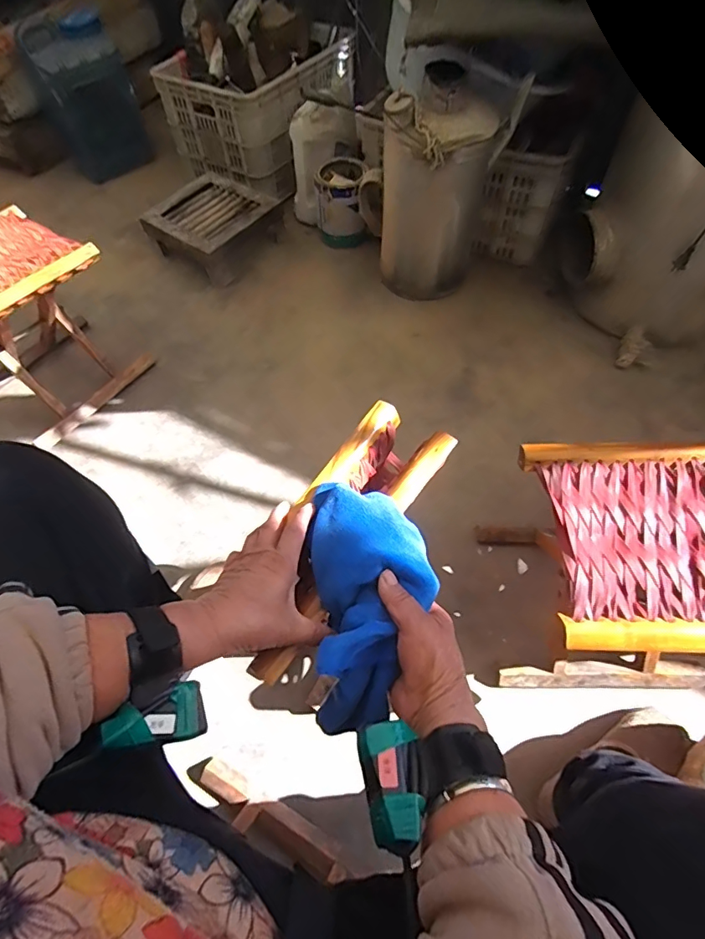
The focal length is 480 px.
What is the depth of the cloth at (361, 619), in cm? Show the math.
Edges: (343, 484), (356, 732)
True size ≈ 22.2 cm
Apparent size = sqrt((356 - 343)^2 + (732 - 484)^2) = 248 px
Distance from the camera = focal length * true size / apparent size = 480 * 22.2 / 248 = 43.0 cm
